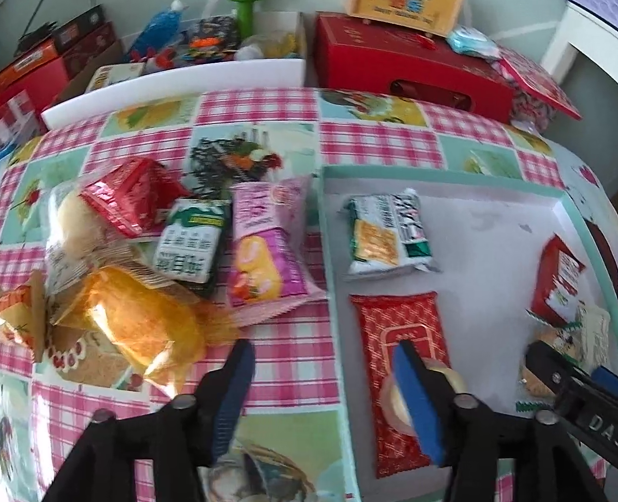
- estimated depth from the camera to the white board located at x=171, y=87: 11.5 in
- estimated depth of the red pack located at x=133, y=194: 6.7 in
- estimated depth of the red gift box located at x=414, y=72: 13.8 in
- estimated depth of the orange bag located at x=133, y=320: 5.0 in
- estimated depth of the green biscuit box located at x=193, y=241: 7.0 in
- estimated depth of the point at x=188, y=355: 5.3 in
